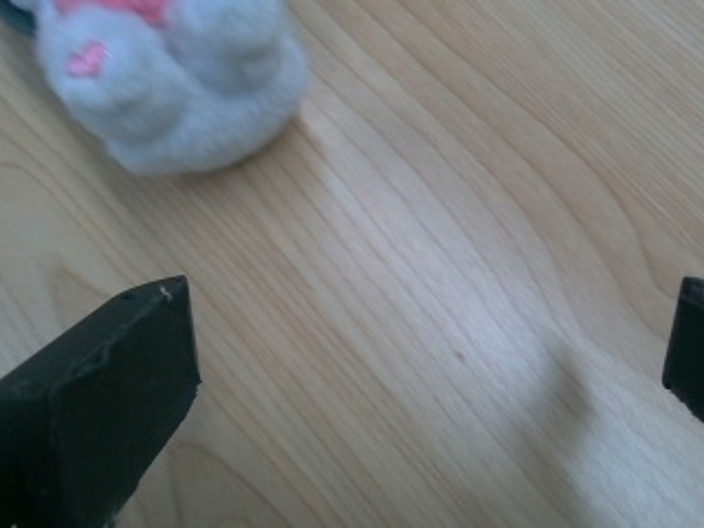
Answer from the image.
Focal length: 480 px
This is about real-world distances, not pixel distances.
- distance between the spot at 372,31 and the spot at 331,155: 4.8 centimeters.
- depth order the spot at 372,31 vs the spot at 144,251 - farther: The spot at 372,31.
- the spot at 86,82 distance from the spot at 144,251: 5.1 centimeters.
- greater camera distance (the spot at 694,273, the spot at 86,82): The spot at 694,273.
- dist the spot at 694,273 to the spot at 590,350: 3.8 centimeters.
- camera-to-spot at 590,350 distance: 11.8 centimeters.
- the spot at 328,234 depth: 13.3 centimeters.
- the spot at 331,155 camera range: 14.1 centimeters.
